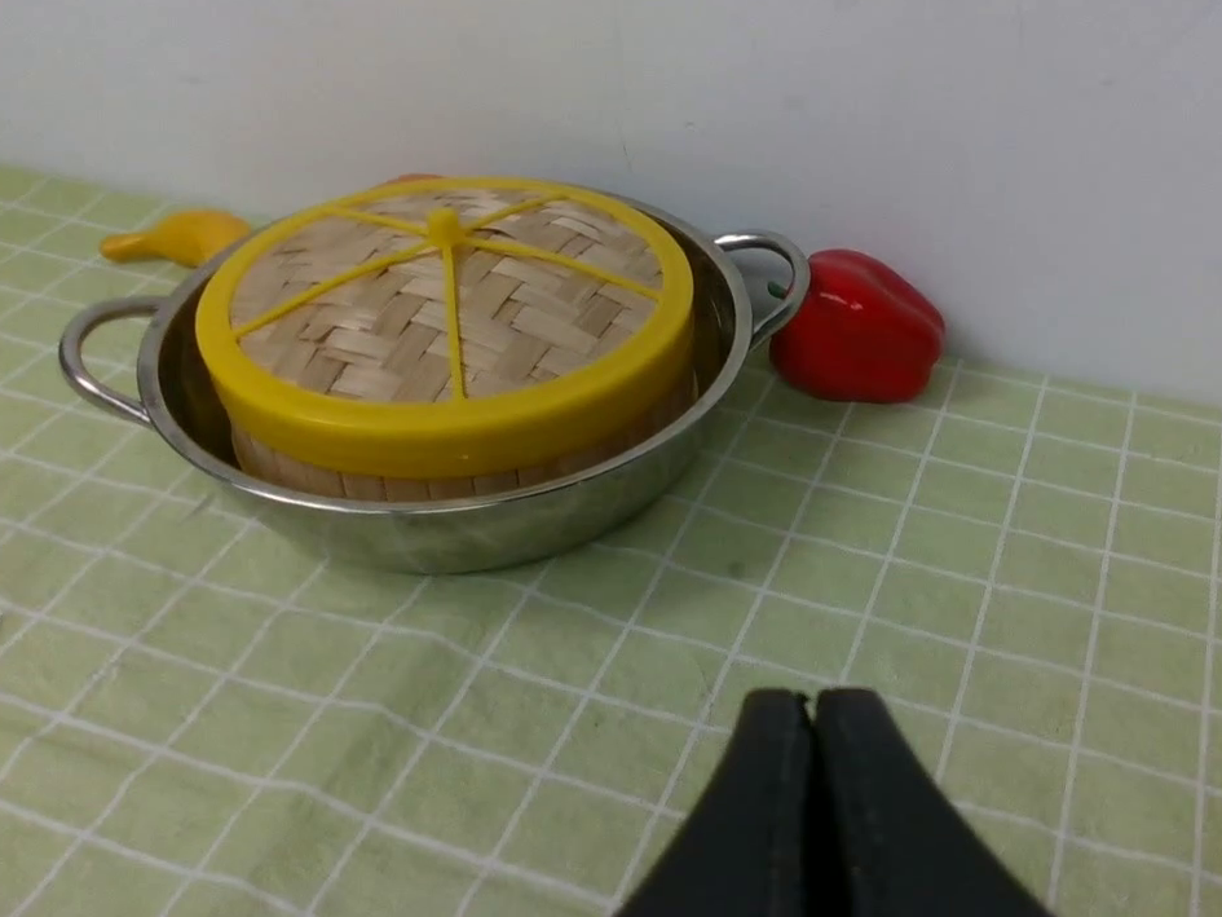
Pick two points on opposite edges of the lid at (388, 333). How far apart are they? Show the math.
Real size ≈ 21.1 cm
Endpoints: (201, 355), (691, 298)
Size in pixels = √((691 − 201)² + (355 − 298)²) = 493 px
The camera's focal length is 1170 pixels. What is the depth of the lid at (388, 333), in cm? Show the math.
Depth = focal length × real size ÷ size in pixels = 1170 × 21.1 ÷ 493 = 50.1 cm
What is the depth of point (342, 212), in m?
0.587
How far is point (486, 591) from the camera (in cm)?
52.0
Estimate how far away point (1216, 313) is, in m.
0.599
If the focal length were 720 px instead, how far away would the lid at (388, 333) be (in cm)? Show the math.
Depth = focal length × real size ÷ size in pixels = 720 × 21.1 ÷ 493 = 30.8 cm
